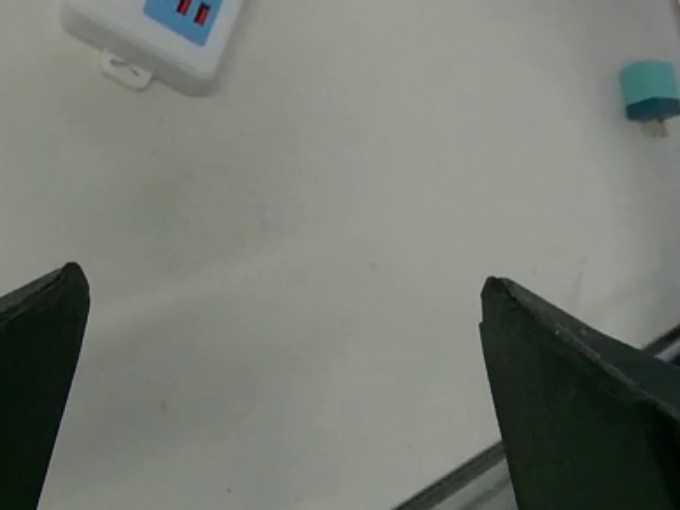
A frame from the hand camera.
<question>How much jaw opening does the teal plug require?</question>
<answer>0.042 m</answer>
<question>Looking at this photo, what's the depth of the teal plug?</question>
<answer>0.539 m</answer>
